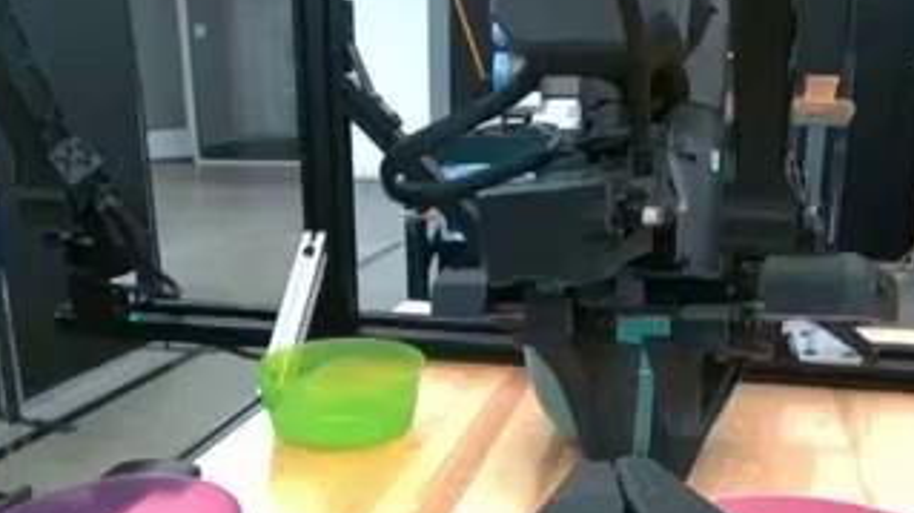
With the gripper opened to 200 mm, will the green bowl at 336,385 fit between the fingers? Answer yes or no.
Yes
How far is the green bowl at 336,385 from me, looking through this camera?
About 651 mm
